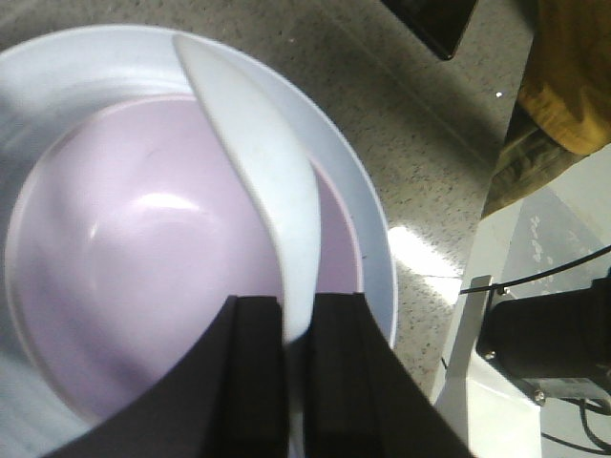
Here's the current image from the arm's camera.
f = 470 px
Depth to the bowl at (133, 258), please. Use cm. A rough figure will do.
21 cm
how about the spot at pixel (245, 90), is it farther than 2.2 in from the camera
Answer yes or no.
yes
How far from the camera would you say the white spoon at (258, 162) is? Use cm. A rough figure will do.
9 cm
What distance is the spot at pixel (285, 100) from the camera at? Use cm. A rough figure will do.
26 cm
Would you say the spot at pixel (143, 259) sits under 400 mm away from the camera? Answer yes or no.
yes
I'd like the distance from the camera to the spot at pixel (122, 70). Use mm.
237 mm
